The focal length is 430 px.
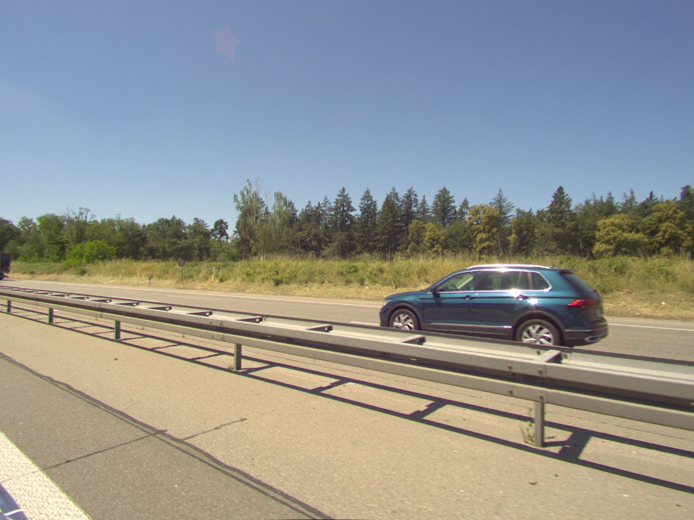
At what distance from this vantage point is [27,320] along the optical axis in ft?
37.7

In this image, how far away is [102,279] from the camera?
55.7 metres

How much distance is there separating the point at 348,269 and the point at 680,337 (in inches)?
1031

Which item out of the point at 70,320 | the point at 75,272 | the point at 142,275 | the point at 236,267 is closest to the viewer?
the point at 70,320

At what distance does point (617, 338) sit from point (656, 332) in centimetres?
50

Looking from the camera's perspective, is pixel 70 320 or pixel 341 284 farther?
pixel 341 284

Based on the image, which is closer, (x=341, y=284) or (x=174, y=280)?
(x=341, y=284)

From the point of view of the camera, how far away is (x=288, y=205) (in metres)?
71.6

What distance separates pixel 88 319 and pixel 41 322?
110 cm

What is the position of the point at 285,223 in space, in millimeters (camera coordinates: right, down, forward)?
(-10114, -5728, 69709)

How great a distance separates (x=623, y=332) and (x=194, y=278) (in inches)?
1607

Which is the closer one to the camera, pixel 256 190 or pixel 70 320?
pixel 70 320

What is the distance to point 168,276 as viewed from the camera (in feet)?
150

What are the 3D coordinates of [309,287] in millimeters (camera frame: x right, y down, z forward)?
(-2843, 2000, 32337)

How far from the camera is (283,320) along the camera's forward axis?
1325 cm

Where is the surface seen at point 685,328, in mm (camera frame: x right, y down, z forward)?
(4909, 971, 6609)

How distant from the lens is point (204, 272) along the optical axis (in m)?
42.5

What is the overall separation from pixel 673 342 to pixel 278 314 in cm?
1131

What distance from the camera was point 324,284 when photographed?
105ft

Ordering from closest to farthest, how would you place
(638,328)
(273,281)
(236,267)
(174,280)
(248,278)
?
(638,328) → (273,281) → (248,278) → (236,267) → (174,280)

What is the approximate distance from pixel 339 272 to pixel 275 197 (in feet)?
136

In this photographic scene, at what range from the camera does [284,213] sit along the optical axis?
6785 centimetres

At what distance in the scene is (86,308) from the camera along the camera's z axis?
8.71 m
